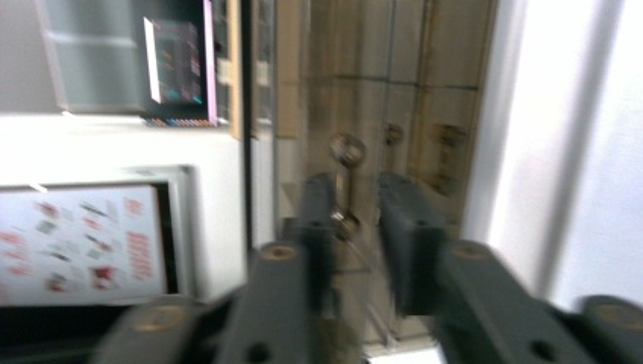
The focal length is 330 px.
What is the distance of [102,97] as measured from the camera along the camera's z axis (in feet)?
5.754

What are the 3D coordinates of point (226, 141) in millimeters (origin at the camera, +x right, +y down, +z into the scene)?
(-390, -165, 1344)

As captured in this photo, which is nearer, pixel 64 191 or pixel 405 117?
pixel 405 117

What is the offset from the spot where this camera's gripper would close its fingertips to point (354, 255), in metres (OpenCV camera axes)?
(0.005, 0.027, 0.041)

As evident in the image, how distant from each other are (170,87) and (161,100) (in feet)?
0.282

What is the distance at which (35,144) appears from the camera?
1230mm

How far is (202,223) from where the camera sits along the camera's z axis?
1405 millimetres

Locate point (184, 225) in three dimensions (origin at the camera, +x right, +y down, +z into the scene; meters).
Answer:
(-0.584, 0.182, 1.389)

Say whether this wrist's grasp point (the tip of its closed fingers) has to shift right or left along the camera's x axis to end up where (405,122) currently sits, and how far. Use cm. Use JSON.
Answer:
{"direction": "right", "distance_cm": 3.0}

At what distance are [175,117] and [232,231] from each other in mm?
731

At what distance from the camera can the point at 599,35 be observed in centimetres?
11.4

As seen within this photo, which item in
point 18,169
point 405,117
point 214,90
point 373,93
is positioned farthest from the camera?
point 214,90

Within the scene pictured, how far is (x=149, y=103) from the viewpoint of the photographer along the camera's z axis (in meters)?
1.682

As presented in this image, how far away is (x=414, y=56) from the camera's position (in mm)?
150

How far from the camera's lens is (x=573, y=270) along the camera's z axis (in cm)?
12.5

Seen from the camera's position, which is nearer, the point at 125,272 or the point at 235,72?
the point at 235,72

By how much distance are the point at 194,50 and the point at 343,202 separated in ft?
5.837

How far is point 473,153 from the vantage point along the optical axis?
17.1cm

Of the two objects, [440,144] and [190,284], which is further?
[190,284]

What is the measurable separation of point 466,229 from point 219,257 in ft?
4.651

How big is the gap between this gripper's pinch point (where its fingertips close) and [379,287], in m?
0.073

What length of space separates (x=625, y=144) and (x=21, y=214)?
1708mm

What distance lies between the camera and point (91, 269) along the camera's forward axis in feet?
4.469

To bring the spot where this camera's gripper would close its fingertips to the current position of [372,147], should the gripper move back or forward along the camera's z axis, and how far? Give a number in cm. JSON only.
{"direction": "forward", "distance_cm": 2.0}

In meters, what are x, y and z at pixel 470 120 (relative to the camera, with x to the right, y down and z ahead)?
(0.075, -0.031, 0.165)

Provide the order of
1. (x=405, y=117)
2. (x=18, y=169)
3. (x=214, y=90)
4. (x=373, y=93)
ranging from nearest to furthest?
(x=373, y=93)
(x=405, y=117)
(x=18, y=169)
(x=214, y=90)

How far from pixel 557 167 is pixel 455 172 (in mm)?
46
